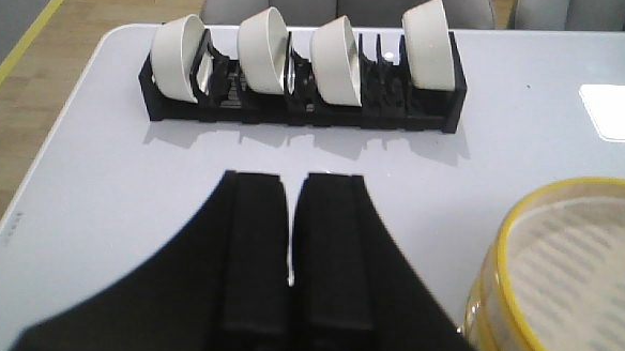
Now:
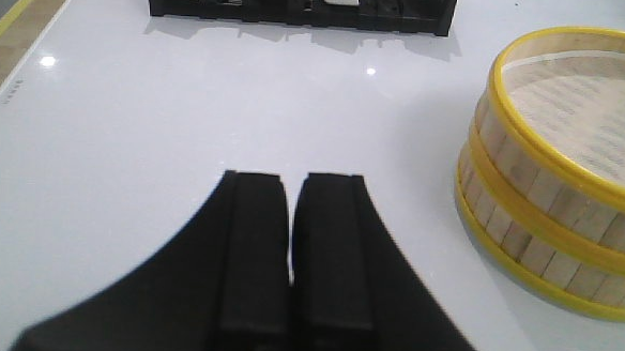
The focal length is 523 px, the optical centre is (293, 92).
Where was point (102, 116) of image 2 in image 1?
[101, 256]
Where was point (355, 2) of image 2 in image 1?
[357, 103]
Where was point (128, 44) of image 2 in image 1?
[128, 158]
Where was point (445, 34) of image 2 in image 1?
[453, 130]
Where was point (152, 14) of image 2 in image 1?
[151, 119]
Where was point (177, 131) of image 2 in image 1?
hidden
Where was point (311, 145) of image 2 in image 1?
hidden
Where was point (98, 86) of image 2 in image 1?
[98, 215]
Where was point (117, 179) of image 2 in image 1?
hidden
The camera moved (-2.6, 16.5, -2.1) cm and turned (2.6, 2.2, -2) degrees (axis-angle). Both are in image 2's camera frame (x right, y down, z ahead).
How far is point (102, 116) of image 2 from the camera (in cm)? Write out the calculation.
In image 1: (101, 256)
Lens distortion: small
With the camera's turn undone = (101, 256) rotated by (-2.6, -2.2, 2) degrees = (68, 278)
Disparity in y = 278 - 116 = 162 px
Pixels from centre = 278 - 92 = 186 px
Depth = (focal length * move down - pixels from centre * move ahead) / disparity = (523 * 16.5 - 186 * (-2.1)) / 162 = (8629.5 - (-390.6)) / 162 = 9020.1 / 162 = 55.7 cm
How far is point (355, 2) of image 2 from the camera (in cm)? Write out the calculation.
In image 1: (357, 103)
Lens distortion: small
With the camera's turn undone = (357, 103) rotated by (-2.6, -2.2, 2) degrees = (336, 129)
Disparity in y = 129 - 2 = 127 px
Pixels from centre = 129 - 92 = 37 px
Depth = (focal length * move down - pixels from centre * move ahead) / disparity = (523 * 16.5 - 37 * (-2.1)) / 127 = (8629.5 - (-77.7)) / 127 = 8707.2 / 127 = 68.6 cm
